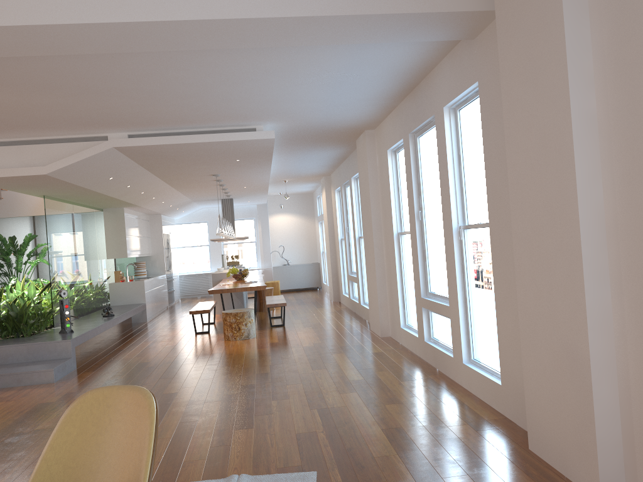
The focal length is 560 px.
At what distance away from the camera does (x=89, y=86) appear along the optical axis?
454 cm

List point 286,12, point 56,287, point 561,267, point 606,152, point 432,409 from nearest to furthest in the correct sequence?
point 606,152 < point 561,267 < point 286,12 < point 432,409 < point 56,287

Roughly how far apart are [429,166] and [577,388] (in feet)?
9.97

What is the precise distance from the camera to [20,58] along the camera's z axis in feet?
12.5

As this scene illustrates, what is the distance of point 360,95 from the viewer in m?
5.46

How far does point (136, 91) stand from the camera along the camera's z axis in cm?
479

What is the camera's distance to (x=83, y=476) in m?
2.25

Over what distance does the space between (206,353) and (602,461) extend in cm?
532

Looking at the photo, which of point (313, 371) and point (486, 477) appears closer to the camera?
point (486, 477)

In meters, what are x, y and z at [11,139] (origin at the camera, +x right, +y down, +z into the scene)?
(-3.45, -1.14, 6.20)

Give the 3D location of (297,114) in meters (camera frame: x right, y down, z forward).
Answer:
(-0.26, -1.38, 6.08)

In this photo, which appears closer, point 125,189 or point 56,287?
point 56,287

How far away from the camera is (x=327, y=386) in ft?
16.4

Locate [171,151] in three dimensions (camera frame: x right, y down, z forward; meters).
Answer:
(-1.81, -1.08, 6.72)

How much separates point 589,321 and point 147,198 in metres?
9.11

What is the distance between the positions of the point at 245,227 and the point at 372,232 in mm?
9498

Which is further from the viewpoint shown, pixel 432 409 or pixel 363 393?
pixel 363 393

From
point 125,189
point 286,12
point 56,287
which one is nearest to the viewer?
point 286,12

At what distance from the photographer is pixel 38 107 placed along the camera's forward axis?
5044 mm

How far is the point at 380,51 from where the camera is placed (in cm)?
424

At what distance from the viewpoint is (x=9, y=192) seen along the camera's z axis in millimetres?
11197

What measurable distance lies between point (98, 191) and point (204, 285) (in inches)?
323

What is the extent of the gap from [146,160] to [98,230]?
3898 mm
